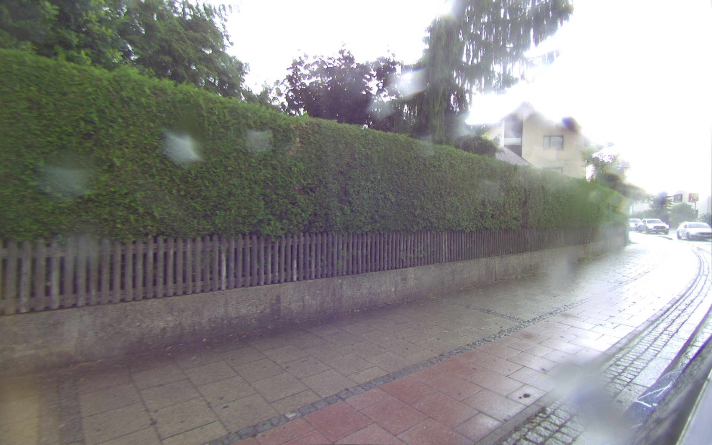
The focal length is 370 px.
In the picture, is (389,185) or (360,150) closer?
(360,150)

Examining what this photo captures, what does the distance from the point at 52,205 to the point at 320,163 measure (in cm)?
272

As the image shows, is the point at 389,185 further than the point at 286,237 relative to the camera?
Yes

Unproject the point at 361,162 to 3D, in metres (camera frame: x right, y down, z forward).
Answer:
(0.15, -0.75, 5.16)

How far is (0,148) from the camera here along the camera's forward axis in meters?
2.82

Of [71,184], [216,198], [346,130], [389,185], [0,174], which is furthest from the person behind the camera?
[389,185]

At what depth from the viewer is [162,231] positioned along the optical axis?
145 inches

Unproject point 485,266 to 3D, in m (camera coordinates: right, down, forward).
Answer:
(2.72, 0.94, 7.44)

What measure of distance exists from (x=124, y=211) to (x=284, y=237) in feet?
5.59

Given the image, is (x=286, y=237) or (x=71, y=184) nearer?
(x=71, y=184)

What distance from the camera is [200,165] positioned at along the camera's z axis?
379 centimetres

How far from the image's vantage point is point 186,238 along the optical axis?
3.74m

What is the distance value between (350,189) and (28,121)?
10.9 feet

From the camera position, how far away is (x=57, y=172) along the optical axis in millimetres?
3041

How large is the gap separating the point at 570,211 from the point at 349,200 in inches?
337

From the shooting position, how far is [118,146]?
3318mm

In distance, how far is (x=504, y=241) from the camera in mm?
8097

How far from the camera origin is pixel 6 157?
2827 mm

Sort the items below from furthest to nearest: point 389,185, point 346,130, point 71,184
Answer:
point 389,185
point 346,130
point 71,184

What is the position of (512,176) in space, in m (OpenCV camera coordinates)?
(3.54, -0.88, 8.09)

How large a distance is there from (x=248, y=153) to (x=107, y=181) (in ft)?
4.50

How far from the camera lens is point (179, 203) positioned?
3.69m

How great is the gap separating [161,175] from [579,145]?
3879cm
